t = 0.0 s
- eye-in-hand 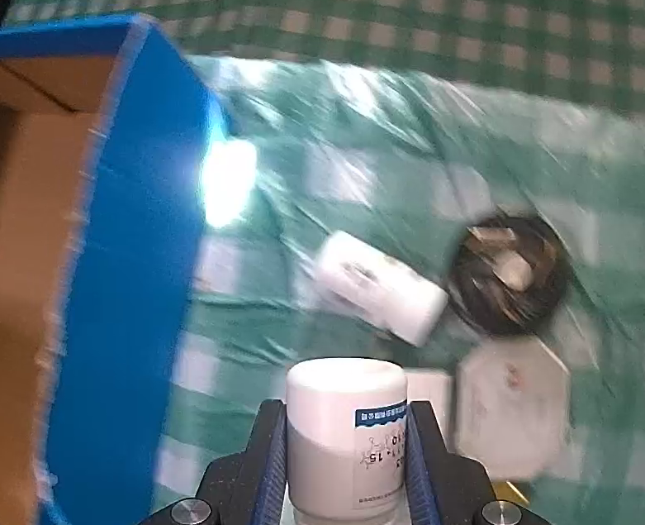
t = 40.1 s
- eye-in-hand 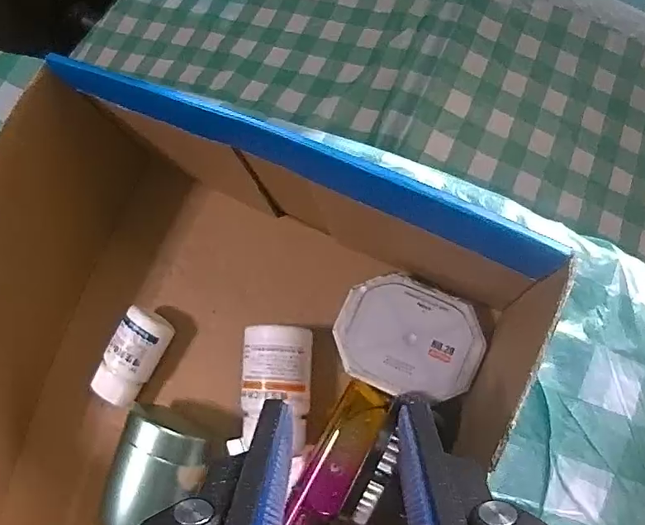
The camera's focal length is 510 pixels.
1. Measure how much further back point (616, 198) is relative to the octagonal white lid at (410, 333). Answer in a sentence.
Point (616, 198) is more remote from the camera than the octagonal white lid at (410, 333) by 35.3 cm.
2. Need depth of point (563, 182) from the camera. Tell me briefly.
The range from the camera to point (563, 182) is 59.3 cm.
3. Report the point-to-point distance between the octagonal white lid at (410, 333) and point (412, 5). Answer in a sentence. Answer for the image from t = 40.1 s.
Going straight from the octagonal white lid at (410, 333) to point (412, 5) covers 61.4 cm.
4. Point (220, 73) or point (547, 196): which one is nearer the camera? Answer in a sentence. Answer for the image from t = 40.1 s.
Between point (547, 196) and point (220, 73), the nearer to the camera turns out to be point (547, 196).
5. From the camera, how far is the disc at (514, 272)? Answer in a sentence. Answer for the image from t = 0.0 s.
The range from the camera to the disc at (514, 272) is 21.9 cm.
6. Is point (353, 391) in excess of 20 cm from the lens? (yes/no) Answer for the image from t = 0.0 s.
No
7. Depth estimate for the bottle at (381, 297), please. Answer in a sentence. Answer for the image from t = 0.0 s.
The range from the camera to the bottle at (381, 297) is 22.6 cm.
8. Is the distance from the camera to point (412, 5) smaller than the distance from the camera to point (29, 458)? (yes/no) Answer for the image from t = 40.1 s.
No
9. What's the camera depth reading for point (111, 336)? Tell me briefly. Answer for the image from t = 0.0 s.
Point (111, 336) lies at roughly 20.3 cm from the camera.
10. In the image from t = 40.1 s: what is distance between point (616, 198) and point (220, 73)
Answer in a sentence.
The actual distance between point (616, 198) and point (220, 73) is close to 58.8 cm.
